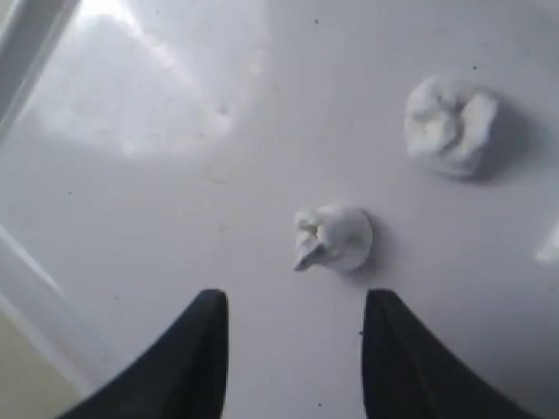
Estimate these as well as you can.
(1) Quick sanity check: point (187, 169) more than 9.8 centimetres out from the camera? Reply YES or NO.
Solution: YES
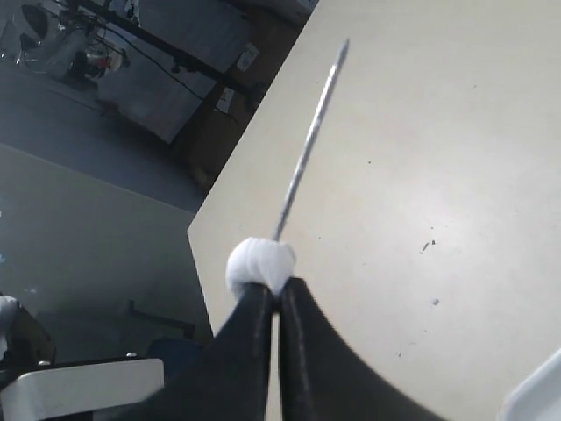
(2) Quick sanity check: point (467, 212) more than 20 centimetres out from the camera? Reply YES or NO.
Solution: YES
